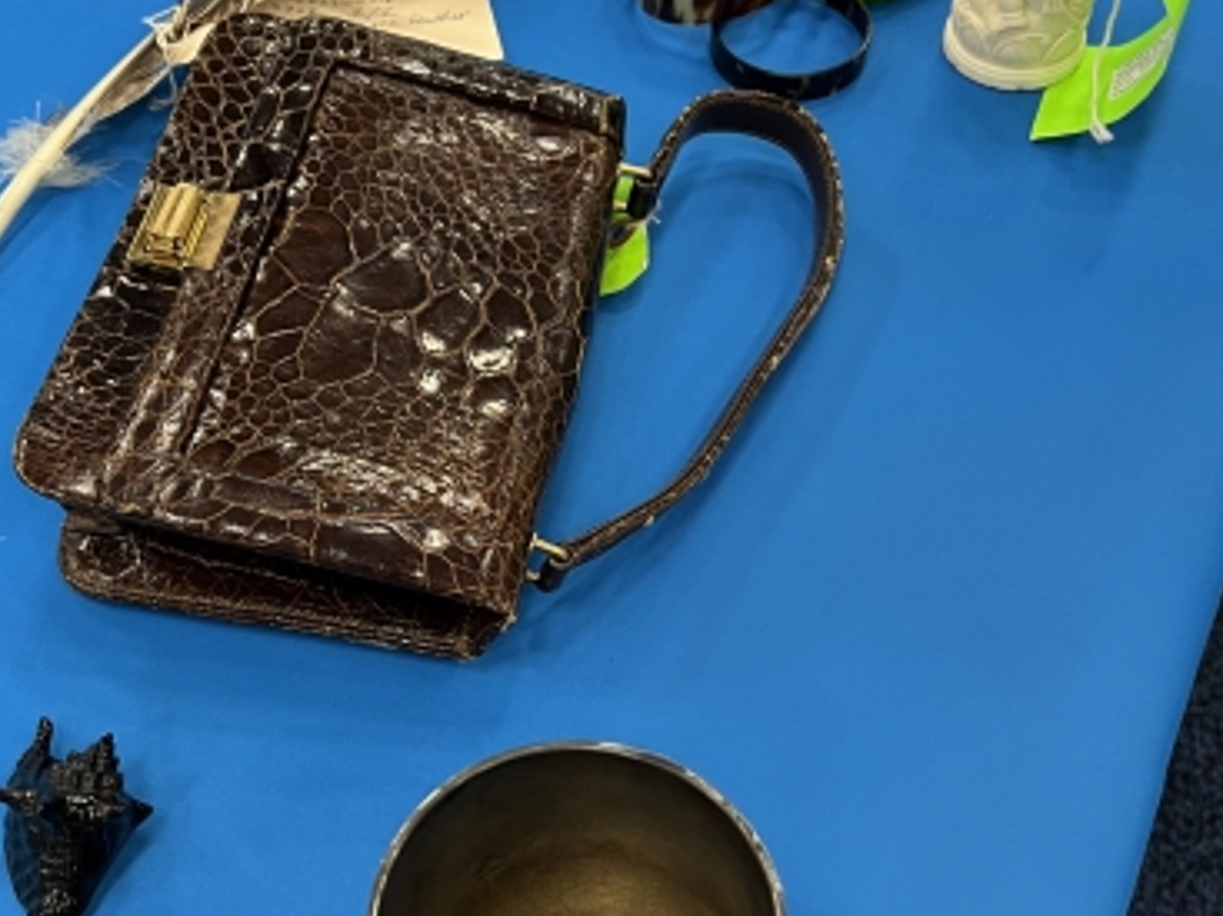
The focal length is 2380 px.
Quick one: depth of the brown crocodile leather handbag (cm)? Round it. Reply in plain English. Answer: The brown crocodile leather handbag appears at a camera distance of 71 centimetres.
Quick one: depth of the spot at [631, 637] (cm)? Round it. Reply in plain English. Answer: The spot at [631, 637] appears at a camera distance of 70 centimetres.
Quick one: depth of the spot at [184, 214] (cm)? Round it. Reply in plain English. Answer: The spot at [184, 214] appears at a camera distance of 73 centimetres.
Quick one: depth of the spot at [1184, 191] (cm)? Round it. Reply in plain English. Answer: The spot at [1184, 191] appears at a camera distance of 79 centimetres.
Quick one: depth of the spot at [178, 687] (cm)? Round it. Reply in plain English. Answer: The spot at [178, 687] appears at a camera distance of 70 centimetres.
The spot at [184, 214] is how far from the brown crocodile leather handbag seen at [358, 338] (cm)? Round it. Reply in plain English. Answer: From the brown crocodile leather handbag seen at [358, 338] to the spot at [184, 214] it is 7 centimetres.
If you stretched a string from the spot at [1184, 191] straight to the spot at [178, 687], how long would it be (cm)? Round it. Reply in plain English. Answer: Measured point to point, the spot at [1184, 191] and the spot at [178, 687] are 37 centimetres apart.
